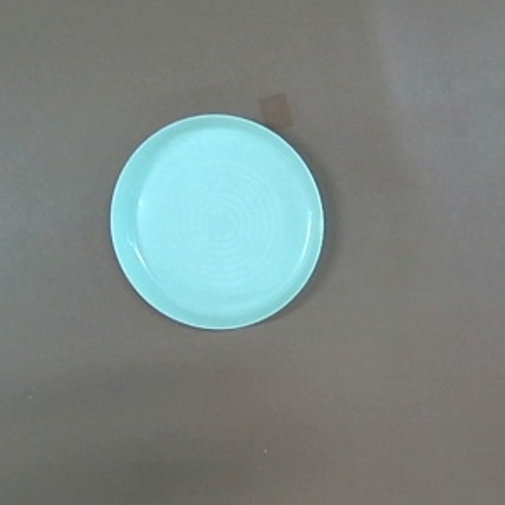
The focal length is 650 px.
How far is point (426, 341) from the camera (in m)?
0.587
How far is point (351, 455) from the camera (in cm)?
60.0
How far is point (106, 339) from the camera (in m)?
0.589
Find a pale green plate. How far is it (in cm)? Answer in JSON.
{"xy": [217, 222], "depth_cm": 57.6}
